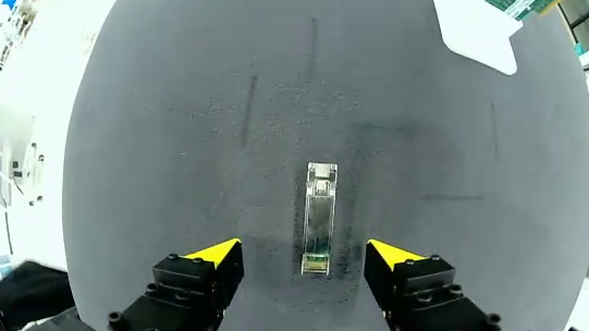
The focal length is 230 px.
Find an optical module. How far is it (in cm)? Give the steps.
Location: (318, 220)
Edge pixels: (304, 218), (334, 220)
Size in the image = √((334 - 304)² + (220 - 218)²) = 30 px
Physical size ≈ 1.5 cm
Distance = focal length · physical size / size in the image = 230 · 1.5 / 30 = 11.5 cm
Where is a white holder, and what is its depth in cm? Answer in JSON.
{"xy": [464, 3], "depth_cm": 13.3}
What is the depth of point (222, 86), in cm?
12.3
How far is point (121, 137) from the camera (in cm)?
11.9
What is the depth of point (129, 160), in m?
0.117
